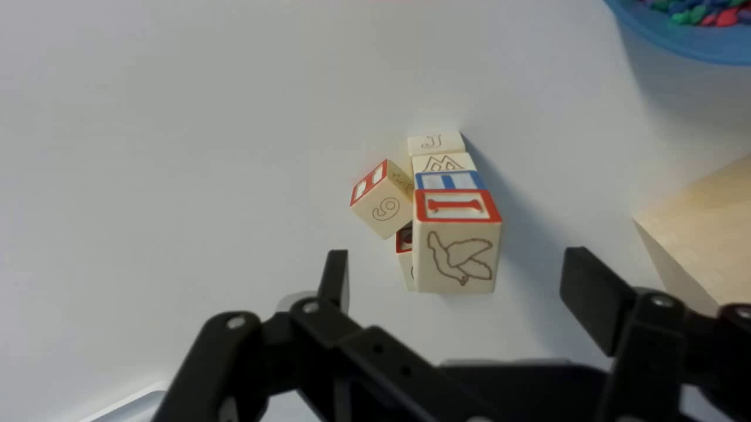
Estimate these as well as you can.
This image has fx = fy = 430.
Between the block near (457, 221) and the small pale wooden cube near (444, 142), the one lying at greater depth is the small pale wooden cube.
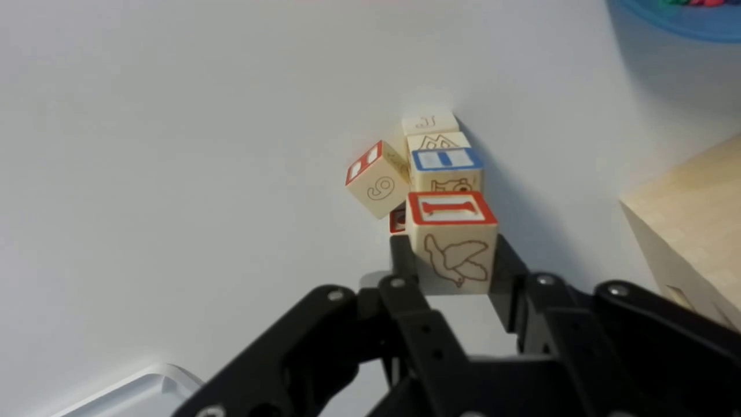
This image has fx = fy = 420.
Between the small pale wooden cube near (377, 180) and the block near (451, 220), the one lying at greater depth is the small pale wooden cube.
